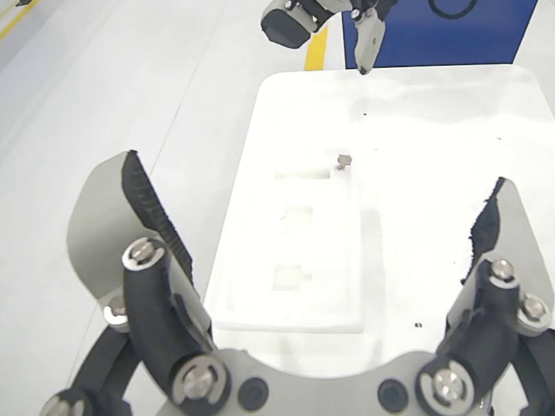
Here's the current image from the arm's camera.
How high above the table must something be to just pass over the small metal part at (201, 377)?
It reaches 413 millimetres.
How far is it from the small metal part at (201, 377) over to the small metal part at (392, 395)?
Looks like 36 millimetres.
